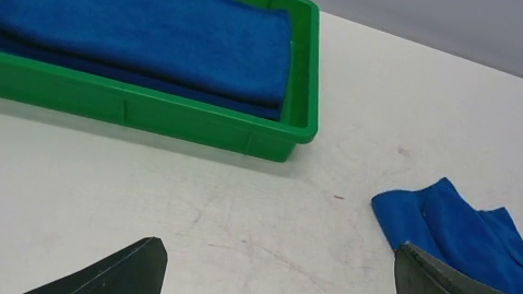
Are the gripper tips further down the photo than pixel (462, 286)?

No.

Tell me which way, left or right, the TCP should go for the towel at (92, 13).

Left.

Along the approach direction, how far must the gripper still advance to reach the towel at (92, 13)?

About 35.0 cm.

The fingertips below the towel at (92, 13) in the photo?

Yes.

